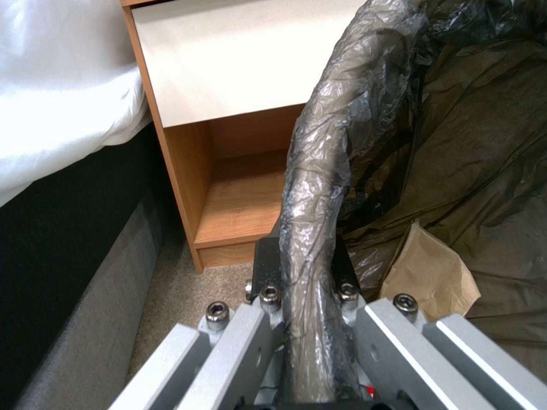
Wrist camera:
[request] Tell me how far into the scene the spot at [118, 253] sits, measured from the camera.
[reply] 0.489 meters.
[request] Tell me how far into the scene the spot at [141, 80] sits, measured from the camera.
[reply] 0.468 meters.
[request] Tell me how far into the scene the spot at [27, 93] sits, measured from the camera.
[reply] 0.294 meters.
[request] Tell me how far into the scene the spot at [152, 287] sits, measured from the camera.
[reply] 0.617 meters.
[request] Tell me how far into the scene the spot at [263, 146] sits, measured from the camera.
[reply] 0.834 meters.
